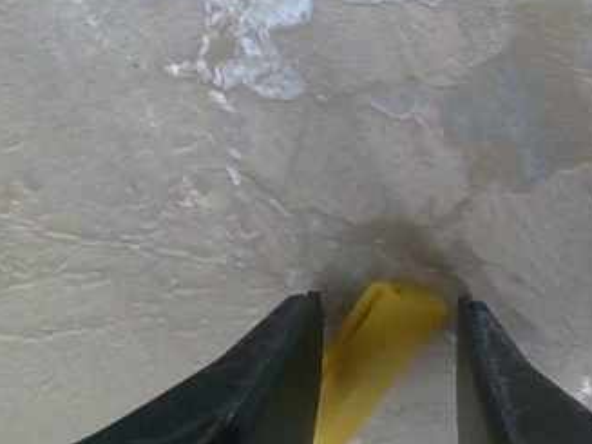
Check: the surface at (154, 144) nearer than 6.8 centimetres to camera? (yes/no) No
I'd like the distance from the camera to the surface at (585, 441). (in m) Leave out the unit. 0.081
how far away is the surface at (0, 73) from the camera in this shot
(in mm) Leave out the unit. 158
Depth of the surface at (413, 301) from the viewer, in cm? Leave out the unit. 14.7
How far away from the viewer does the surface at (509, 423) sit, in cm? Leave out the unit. 8.7
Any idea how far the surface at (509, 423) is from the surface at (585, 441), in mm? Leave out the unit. 9
